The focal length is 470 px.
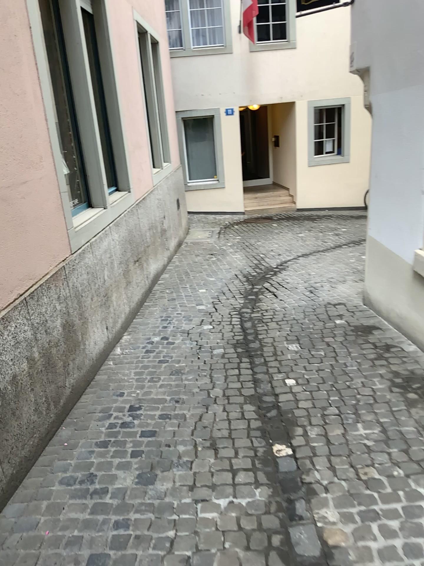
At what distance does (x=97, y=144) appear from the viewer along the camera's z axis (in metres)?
4.32

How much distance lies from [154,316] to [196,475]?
267cm

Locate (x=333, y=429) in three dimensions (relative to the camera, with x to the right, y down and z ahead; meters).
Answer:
(0.71, 0.89, 2.74)

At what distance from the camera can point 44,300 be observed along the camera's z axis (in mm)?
2891

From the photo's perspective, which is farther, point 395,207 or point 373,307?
point 373,307

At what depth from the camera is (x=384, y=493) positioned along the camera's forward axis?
218 centimetres

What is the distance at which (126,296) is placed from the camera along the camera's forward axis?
479 centimetres

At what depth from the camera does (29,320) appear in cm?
268

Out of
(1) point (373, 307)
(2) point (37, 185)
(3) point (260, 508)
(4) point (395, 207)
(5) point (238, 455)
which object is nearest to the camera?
(3) point (260, 508)

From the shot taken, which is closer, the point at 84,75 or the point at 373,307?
the point at 84,75

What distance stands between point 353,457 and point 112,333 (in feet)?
8.07

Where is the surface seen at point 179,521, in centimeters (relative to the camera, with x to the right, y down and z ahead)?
(-14, 109, 209)

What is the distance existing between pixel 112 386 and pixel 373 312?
8.60ft

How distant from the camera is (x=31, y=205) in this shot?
2838 millimetres

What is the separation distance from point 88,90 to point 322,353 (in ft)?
9.85

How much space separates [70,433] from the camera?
287 cm

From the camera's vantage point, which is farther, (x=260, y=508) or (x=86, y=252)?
(x=86, y=252)

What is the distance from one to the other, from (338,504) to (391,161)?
2730 mm

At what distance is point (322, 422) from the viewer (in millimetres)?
2820

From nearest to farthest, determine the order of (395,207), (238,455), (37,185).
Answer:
1. (238,455)
2. (37,185)
3. (395,207)

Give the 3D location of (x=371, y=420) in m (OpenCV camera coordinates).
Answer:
(0.95, 0.85, 2.78)

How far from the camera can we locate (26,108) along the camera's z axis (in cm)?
275

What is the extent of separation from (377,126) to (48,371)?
3216 mm
